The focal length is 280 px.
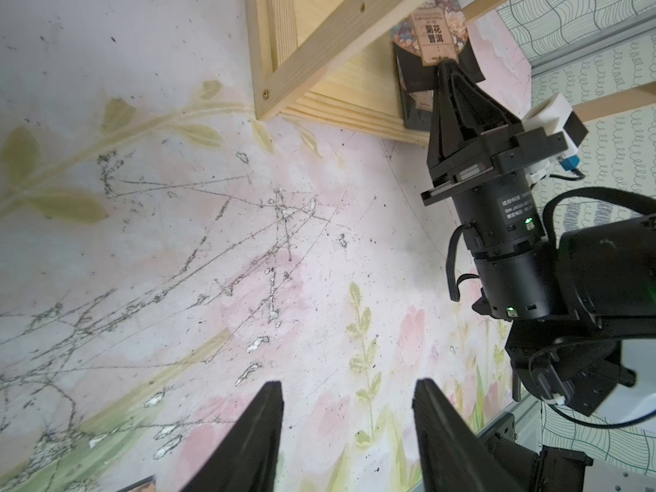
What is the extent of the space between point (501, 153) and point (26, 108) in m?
0.257

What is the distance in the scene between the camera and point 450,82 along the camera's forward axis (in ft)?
0.704

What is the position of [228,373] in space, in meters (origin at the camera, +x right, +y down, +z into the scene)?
(-0.068, 0.083, 0.200)

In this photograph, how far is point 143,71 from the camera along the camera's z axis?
0.170m

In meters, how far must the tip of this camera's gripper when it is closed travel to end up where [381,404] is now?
0.233

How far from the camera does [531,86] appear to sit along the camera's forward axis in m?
0.673

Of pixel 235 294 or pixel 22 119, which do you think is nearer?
pixel 22 119

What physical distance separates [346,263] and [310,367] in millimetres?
92

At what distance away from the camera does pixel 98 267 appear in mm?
159

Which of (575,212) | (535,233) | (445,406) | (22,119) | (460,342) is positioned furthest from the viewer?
(575,212)

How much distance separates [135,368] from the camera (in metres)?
0.169

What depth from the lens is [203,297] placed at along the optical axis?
0.190m

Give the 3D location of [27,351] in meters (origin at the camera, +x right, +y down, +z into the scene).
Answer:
(-0.143, 0.047, 0.144)

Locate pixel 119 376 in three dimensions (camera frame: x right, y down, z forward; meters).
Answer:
(-0.115, 0.068, 0.165)

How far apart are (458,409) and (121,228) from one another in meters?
0.449

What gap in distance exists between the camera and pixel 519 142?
0.561 ft

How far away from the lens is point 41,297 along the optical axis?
147 millimetres

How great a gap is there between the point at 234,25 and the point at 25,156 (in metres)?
0.146

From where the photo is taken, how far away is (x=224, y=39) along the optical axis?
0.197 metres

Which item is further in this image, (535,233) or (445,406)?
(535,233)

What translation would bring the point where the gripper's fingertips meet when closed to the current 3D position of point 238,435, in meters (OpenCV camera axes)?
(-0.030, -0.003, -0.023)

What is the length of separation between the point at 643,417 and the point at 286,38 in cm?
35.9

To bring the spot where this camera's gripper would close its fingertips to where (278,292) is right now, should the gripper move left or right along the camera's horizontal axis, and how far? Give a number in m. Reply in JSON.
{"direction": "left", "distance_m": 0.046}

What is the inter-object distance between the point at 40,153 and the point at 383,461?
0.361 metres

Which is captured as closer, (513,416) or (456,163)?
(456,163)

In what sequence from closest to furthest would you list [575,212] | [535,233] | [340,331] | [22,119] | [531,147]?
[22,119] → [531,147] → [535,233] → [340,331] → [575,212]

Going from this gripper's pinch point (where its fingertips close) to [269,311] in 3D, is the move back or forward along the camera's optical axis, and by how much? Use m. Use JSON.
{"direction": "forward", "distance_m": 0.122}
